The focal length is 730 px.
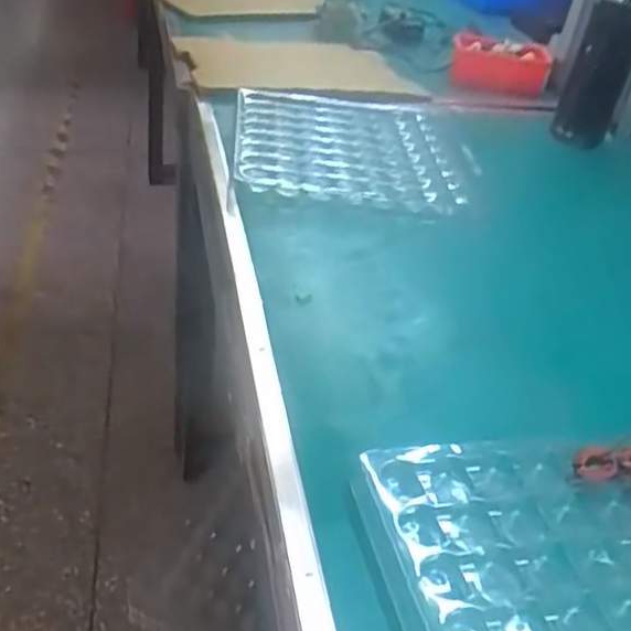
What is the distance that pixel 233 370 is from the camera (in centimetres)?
54.6

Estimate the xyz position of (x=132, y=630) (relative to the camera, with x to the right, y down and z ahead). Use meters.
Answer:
(-0.274, 0.473, 1.054)

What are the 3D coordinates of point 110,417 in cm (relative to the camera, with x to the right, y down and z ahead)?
(-41.8, 20.8, 145.6)

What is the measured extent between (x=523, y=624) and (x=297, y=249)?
1.322ft

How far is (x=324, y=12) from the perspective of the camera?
1444 mm

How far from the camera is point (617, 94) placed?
1.043m

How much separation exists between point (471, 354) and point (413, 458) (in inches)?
6.00

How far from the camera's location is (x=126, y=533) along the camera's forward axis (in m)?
1.230

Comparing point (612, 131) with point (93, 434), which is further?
point (93, 434)

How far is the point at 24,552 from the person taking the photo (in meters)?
1.139

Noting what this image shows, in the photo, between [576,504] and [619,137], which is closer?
[576,504]

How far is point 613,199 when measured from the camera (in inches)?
36.61

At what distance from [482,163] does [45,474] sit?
926 mm

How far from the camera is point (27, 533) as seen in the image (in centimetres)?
117.0

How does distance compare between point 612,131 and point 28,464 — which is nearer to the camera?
point 612,131

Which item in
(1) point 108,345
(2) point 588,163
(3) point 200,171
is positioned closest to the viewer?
(3) point 200,171

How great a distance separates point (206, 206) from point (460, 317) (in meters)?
0.362

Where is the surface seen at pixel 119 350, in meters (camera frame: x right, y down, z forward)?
(-0.456, 0.081, 1.673)

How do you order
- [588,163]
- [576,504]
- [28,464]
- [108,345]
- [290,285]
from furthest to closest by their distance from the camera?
[108,345] > [28,464] > [588,163] > [290,285] > [576,504]

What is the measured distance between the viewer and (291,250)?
684mm

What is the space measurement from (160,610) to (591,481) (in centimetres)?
52.5

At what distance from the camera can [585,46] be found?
104.4 centimetres

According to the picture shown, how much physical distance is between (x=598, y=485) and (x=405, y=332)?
0.193m
